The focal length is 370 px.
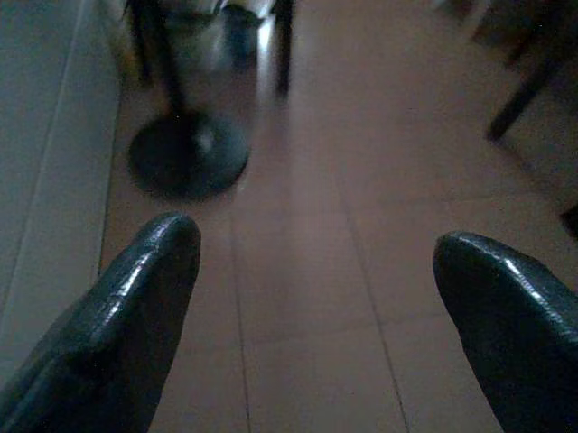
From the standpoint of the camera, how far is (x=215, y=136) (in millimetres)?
927

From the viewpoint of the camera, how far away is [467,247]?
87 millimetres

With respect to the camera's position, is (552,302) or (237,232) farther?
(237,232)

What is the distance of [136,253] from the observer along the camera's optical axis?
7.4cm

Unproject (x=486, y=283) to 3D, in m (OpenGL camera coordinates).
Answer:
(0.041, -0.015, -0.078)

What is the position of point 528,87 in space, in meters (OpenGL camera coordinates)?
(0.608, 0.330, -0.941)

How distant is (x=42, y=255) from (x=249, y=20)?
0.819 meters

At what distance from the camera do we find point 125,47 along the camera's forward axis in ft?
3.297

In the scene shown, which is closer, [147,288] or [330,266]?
[147,288]

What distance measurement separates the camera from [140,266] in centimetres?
7.0

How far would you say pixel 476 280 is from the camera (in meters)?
0.082

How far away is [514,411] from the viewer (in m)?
0.069

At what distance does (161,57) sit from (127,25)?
32.3 cm

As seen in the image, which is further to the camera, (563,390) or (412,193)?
(412,193)

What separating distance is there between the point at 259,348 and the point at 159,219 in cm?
70.1

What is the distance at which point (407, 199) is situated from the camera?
91.6cm

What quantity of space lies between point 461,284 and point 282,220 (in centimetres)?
78.0

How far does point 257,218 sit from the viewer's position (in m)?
0.862

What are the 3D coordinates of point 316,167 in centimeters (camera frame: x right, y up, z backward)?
(6.1, 12.4, -94.2)

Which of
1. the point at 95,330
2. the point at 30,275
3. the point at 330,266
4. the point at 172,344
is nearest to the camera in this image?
the point at 95,330

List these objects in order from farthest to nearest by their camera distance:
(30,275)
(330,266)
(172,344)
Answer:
1. (330,266)
2. (30,275)
3. (172,344)

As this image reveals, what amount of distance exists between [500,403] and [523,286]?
0.080 ft

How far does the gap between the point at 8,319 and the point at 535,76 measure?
1.172 metres
